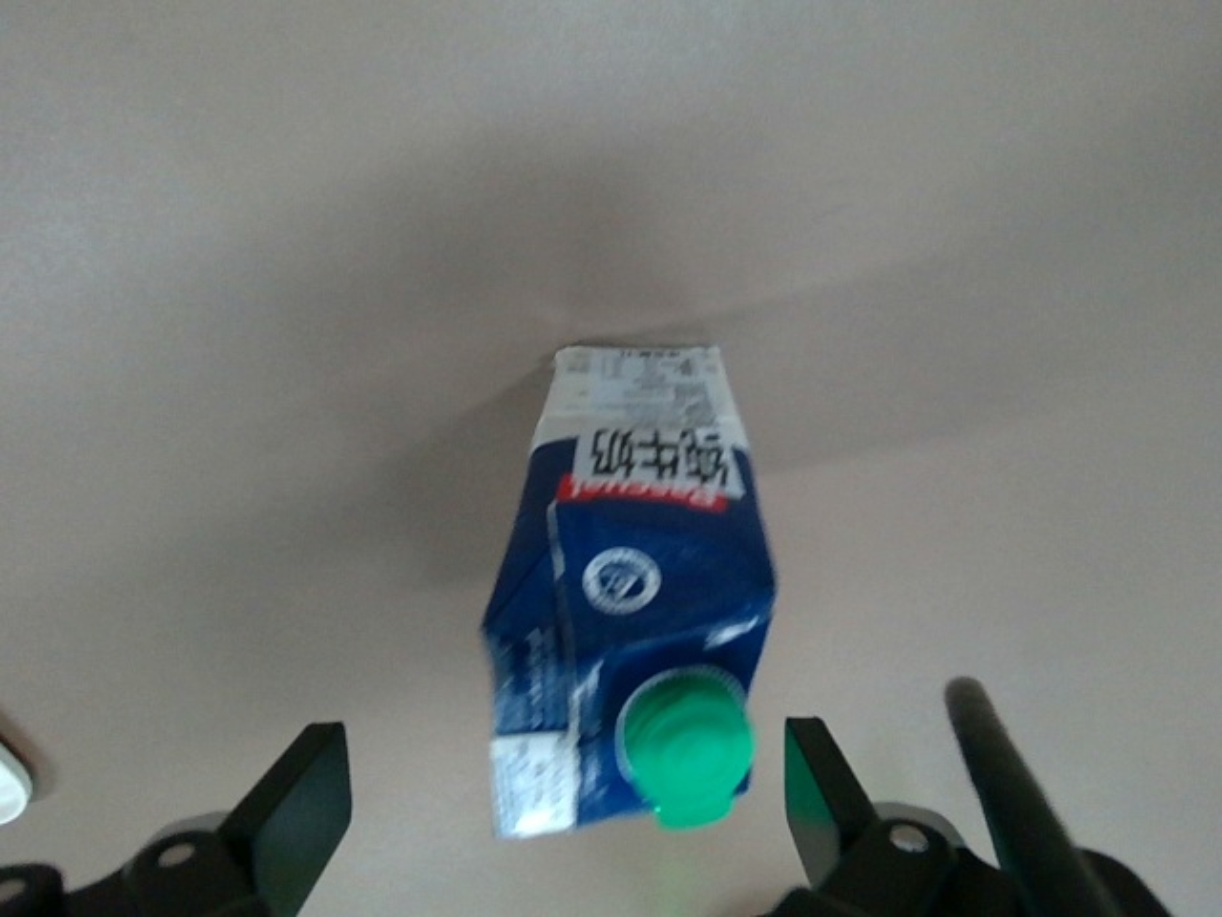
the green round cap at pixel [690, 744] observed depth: 17.1 cm
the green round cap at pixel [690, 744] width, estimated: 3.0 cm
